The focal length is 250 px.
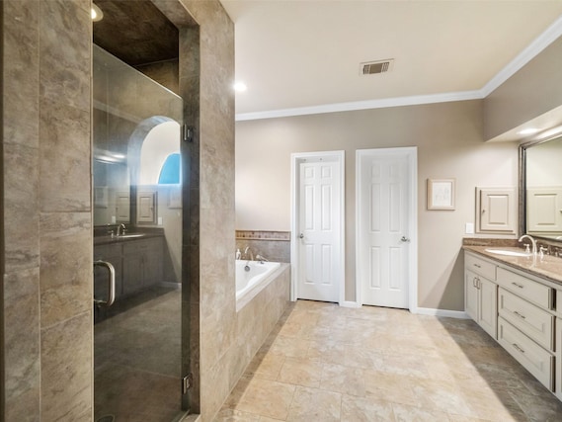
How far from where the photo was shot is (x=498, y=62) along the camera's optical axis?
2.37 meters

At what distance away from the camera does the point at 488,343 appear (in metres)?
2.45

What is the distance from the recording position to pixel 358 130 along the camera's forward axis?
11.0ft

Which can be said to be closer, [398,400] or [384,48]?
[398,400]

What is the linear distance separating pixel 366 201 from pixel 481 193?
1314mm

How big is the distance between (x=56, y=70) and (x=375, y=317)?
11.2 ft

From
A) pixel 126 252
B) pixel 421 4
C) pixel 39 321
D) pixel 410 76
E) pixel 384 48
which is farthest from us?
pixel 410 76

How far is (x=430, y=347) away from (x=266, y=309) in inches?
64.1

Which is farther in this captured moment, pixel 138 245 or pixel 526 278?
pixel 526 278

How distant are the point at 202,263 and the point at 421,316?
2.90 m

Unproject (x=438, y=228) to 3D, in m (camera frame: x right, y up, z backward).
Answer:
(1.98, -0.22, -3.11)

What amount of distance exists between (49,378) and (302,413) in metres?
1.48

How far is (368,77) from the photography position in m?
2.69

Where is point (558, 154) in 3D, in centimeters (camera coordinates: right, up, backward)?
(268, 54, -237)

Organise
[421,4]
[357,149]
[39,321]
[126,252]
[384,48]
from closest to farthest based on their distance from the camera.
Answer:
[39,321], [126,252], [421,4], [384,48], [357,149]

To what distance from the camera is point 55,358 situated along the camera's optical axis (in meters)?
0.74

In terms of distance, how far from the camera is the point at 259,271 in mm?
3403

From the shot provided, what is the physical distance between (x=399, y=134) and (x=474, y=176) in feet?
3.33

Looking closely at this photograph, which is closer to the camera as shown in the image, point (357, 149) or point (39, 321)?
point (39, 321)

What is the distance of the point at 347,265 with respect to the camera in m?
3.40

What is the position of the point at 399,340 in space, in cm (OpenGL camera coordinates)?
(120, -131, -252)

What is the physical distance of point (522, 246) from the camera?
111 inches

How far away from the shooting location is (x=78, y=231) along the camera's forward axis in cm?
81
